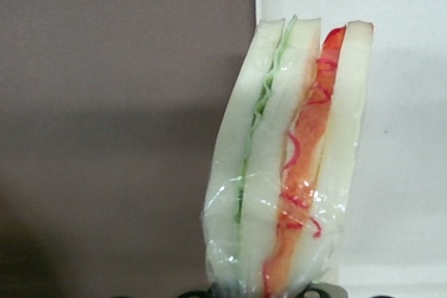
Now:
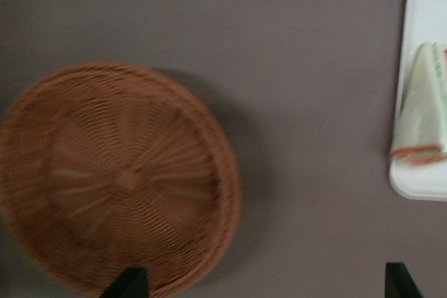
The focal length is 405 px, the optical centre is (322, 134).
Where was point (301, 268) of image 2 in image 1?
out of view
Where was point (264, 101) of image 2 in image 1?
[21, 164]
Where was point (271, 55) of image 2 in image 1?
[21, 80]
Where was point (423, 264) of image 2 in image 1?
out of view
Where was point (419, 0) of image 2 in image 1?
out of view
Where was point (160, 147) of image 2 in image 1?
out of view
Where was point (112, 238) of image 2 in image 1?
out of view
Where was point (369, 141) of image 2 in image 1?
hidden
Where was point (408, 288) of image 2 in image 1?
on the gripper
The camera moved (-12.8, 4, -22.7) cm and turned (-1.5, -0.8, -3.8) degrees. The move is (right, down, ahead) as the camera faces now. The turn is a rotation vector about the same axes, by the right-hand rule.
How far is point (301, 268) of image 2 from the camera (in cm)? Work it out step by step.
Same point in image 1: out of view, so can't triangulate
Estimated depth: about 54.3 cm
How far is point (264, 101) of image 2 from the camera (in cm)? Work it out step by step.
Same point in image 1: (21, 164)
Lens distortion: small
Corrected for the turn = (21, 164) rotated by (1.5, 0.8, 3.8) degrees = (29, 134)
Shift in x = 29 - 264 = -235 px
Pixels from centre = 29 - 322 = -293 px
Depth = (focal length * move right - pixels from centre * move ahead) / shift = (405 * (-12.8) - (-293) * (-22.7)) / (-235) = (-5184 - 6651.1) / (-235) = -11835.1 / (-235) = 50.4 cm
